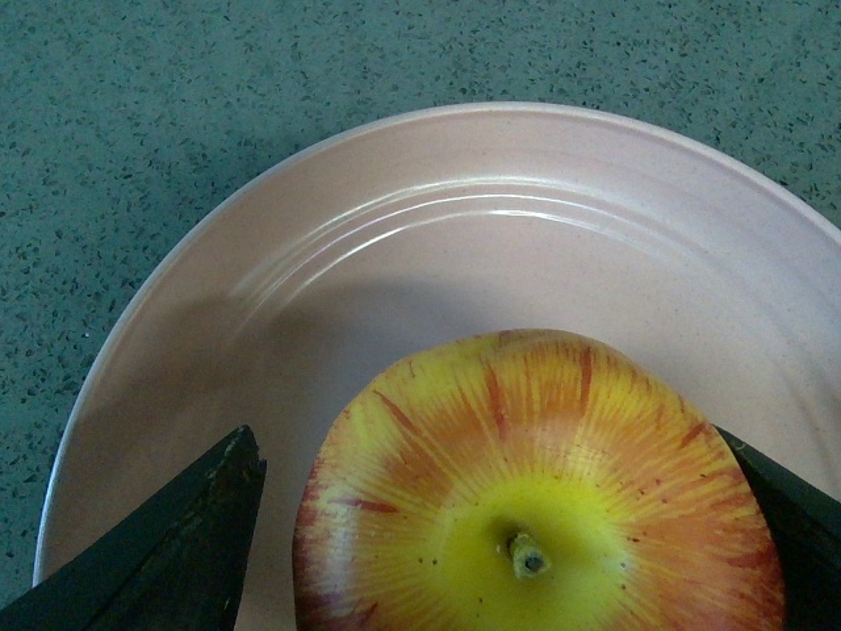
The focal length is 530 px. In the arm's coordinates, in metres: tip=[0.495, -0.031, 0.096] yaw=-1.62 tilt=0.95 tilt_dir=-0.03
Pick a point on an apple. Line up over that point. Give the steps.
Apple: at (515, 480)
Going straight down, the gripper lands at: (466, 433)
Gap right in the picture ≈ 0.004 m
Gap up in the picture ≈ -0.013 m
Picture right, in the arm's axes = (cos(yaw), sin(yaw)) = (cos(-1.62), sin(-1.62)) = (-0.049, -0.999)
Picture up, in the arm's axes = (-sin(yaw), cos(yaw)) = (0.999, -0.049)
Move = gap right * picture right + gap up * picture up = 0.004 * (-0.049, -0.999) + (-0.013) * (0.999, -0.049) = (-0.013, -0.003) m
Target = tip + move = (0.495, -0.031) + (-0.013, -0.003) = (0.482, -0.034) m
Distance to move = sqrt((-0.013)^2 + (-0.003)^2) = 0.013 m
Lined up before moving (within 0.02 m)? 0.013 < 0.02, so yes
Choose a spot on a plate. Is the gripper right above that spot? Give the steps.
Plate: at (425, 229)
Going straight down, the gripper lands at: (466, 433)
Gap right in the picture ≈ -0.009 m
Gap up in the picture ≈ 0.062 m
Picture right, in the arm's axes = (cos(yaw), sin(yaw)) = (cos(-1.62), sin(-1.62)) = (-0.049, -0.999)
Picture up, in the arm's axes = (-sin(yaw), cos(yaw)) = (0.999, -0.049)
Move = gap right * picture right + gap up * picture up = -0.009 * (-0.049, -0.999) + 0.062 * (0.999, -0.049) = (0.062, 0.006) m
Target = tip + move = (0.495, -0.031) + (0.062, 0.006) = (0.557, -0.025) m
Distance to move = sqrt(0.062^2 + 0.006^2) = 0.062 m
Lined up (within 0.02 m)? 0.062 >= 0.02, so no
